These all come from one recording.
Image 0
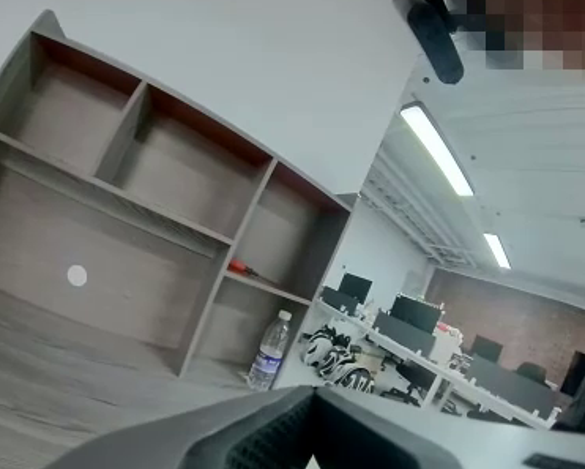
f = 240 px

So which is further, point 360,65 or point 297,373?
Point 297,373
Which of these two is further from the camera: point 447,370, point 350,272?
Point 350,272
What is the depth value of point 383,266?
4.46 m
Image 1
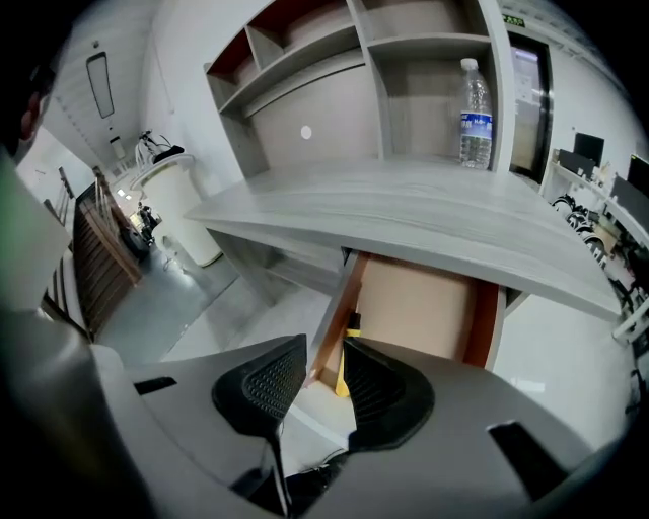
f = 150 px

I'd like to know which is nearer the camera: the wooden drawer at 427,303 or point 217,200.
The wooden drawer at 427,303
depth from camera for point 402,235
0.09 m
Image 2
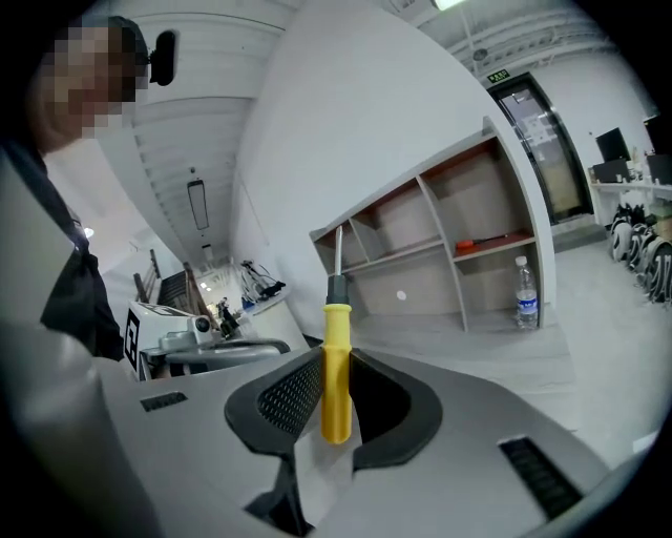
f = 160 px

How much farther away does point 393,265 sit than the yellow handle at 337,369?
0.61 m
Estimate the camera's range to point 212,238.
3.03 m
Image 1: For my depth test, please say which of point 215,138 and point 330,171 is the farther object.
Point 215,138
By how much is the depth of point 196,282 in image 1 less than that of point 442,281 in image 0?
3.77 m
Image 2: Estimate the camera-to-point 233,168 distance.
1.68 m
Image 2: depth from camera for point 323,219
0.91 m
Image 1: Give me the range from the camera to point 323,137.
0.45 m
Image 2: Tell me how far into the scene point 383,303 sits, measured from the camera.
0.84 m
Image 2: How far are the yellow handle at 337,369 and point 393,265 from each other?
0.67 m
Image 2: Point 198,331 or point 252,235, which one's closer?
Point 198,331
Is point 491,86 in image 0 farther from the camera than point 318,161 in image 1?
Yes
